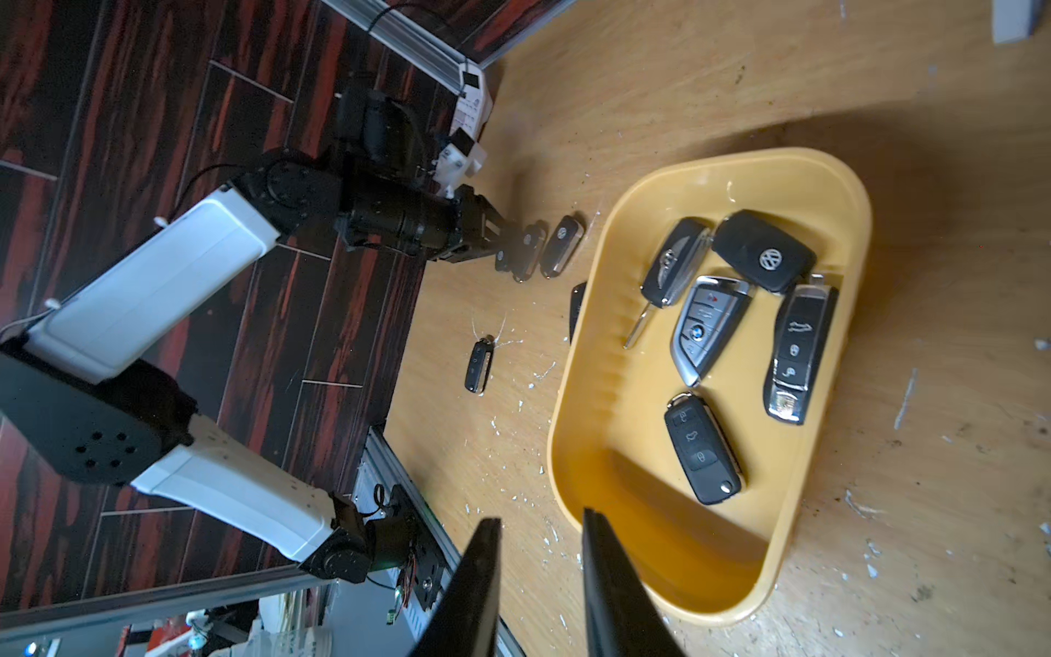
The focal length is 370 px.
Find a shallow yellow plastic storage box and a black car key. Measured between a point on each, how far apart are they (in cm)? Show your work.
Shallow yellow plastic storage box: pixel (706, 553), depth ≈ 24.5 cm
Black car key: pixel (706, 457), depth ≈ 24.3 cm
Gap across the image ≈ 6.0 cm
Depth gap = 24.5 - 24.3 = 0.2 cm
Distance = √(gap across the image² + depth gap²) = √(6.0² + 0.2²) = 6.0 cm
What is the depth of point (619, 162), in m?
0.383
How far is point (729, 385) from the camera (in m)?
0.257
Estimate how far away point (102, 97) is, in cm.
51.8
